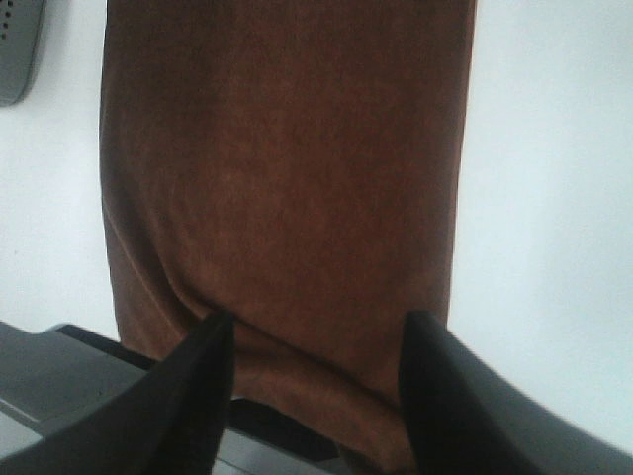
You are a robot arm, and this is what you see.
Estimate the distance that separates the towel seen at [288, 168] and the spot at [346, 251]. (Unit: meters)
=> about 0.075 m
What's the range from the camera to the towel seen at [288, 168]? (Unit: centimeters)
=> about 36.5 cm
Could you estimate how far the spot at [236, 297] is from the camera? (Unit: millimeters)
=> about 385 mm
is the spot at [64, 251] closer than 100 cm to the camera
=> yep
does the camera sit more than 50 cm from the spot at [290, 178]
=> nope
